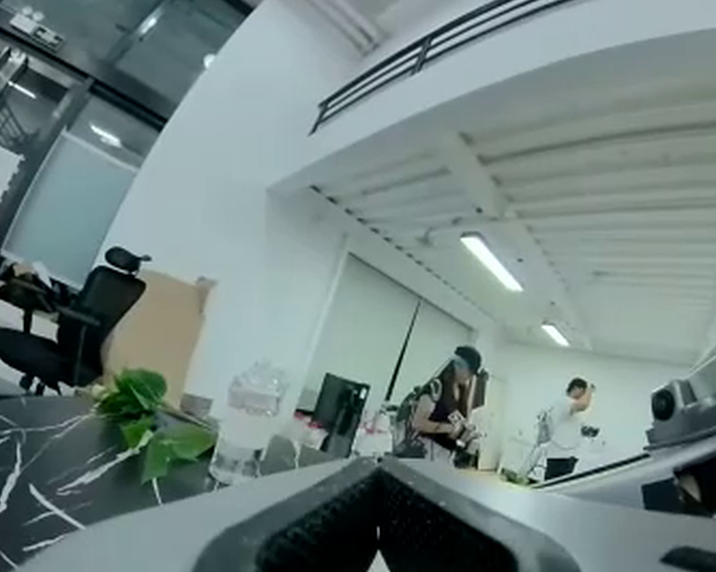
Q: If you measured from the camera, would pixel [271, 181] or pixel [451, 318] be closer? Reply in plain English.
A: Pixel [271, 181] is nearer the lens.
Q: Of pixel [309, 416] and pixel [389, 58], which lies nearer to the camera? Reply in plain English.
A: Pixel [389, 58] is in front.
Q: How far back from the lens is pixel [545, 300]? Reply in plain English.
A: That's 4.15 meters.
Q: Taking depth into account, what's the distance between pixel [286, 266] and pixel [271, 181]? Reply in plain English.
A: It comes to 0.94 meters.
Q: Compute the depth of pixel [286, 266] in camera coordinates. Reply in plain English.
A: It's roughly 3.49 meters from the lens.
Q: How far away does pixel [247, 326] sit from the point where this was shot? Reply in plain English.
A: Its depth is about 3.22 meters.
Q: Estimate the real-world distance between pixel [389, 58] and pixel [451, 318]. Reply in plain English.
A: Straight line: 4.02 meters.
